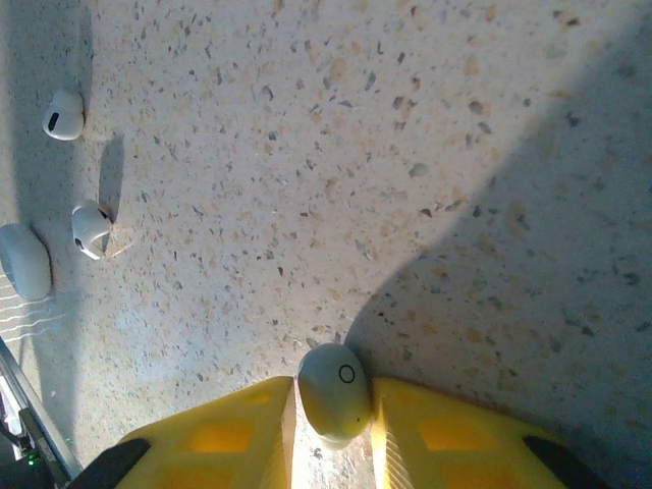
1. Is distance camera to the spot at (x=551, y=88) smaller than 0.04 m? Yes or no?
no
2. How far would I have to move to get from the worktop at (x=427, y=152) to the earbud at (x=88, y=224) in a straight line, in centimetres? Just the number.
16.3
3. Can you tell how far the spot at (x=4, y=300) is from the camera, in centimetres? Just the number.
46.1
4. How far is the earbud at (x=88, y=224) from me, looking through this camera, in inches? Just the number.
7.0
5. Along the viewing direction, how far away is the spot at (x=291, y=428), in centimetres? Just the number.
8.3
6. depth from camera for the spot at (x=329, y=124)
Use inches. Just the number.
3.5
